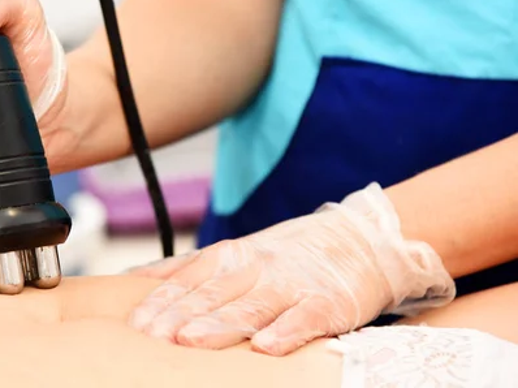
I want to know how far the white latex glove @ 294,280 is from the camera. roughly 0.826 m
